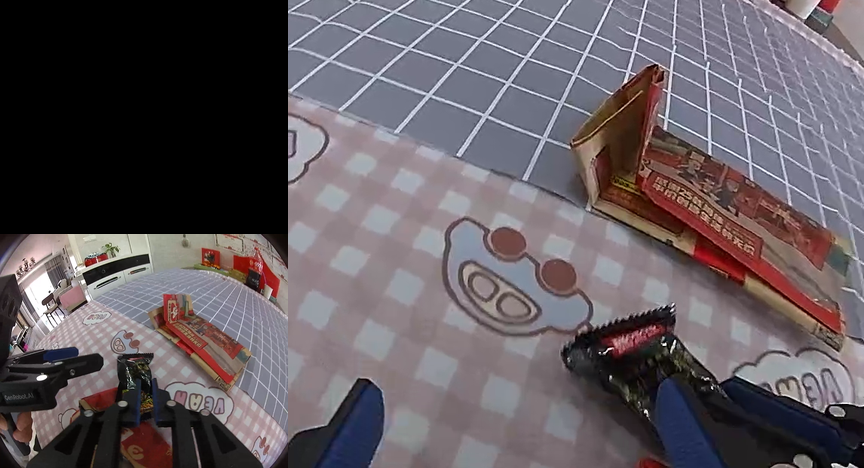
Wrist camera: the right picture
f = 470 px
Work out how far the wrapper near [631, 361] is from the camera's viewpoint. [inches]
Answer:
Somewhere near 6.5 inches.
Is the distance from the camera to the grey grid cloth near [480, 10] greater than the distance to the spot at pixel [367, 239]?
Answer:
Yes.
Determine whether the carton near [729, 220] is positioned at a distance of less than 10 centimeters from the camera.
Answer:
No.
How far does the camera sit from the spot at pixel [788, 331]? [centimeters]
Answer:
Roughly 22.4 centimeters from the viewpoint.
